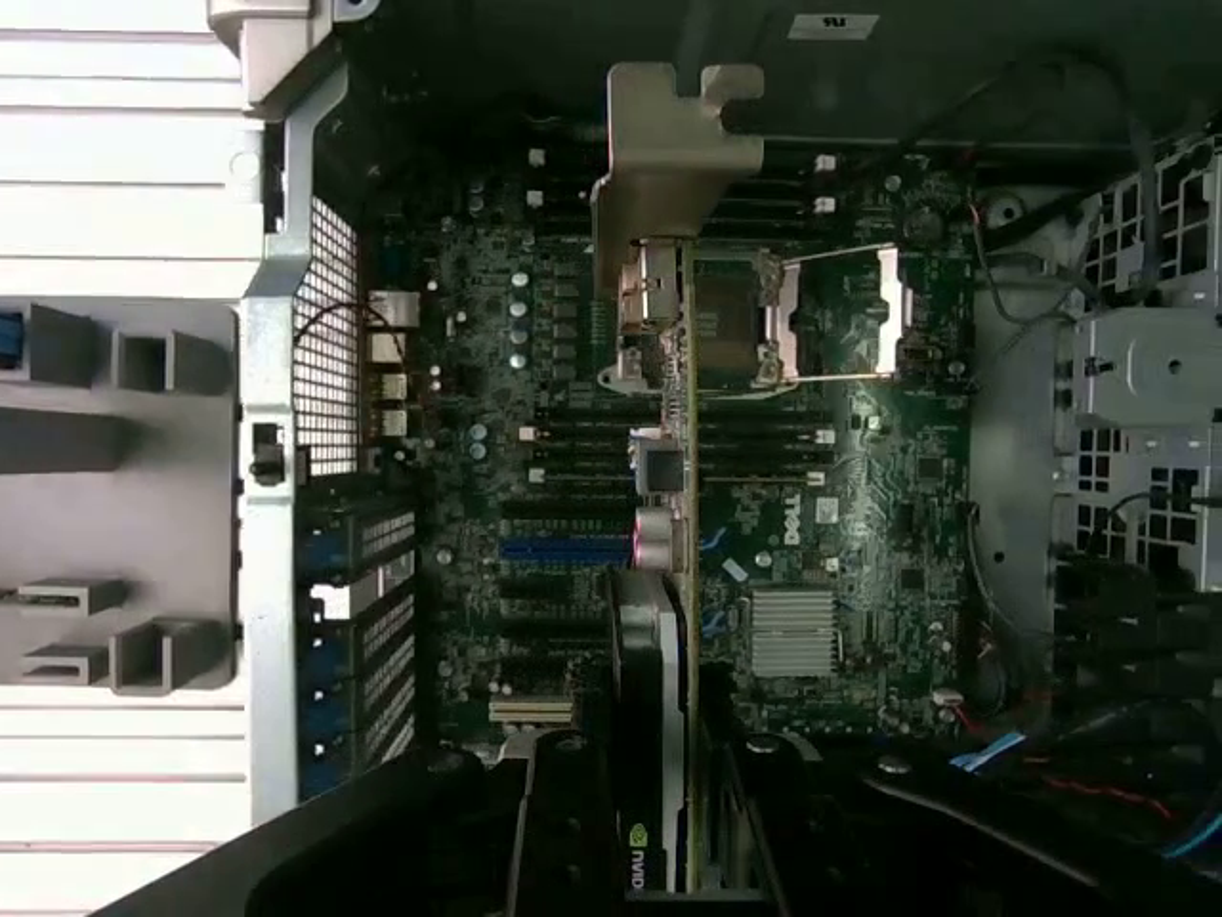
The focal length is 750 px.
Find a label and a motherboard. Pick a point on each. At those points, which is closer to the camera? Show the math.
Label: at (821, 29), depth ≈ 27.9 cm
Motherboard: at (829, 325), depth ≈ 38.8 cm
Compare the depths: 27.9 < 38.8
Answer: label
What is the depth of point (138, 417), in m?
0.400
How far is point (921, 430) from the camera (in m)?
0.390
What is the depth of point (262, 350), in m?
0.236
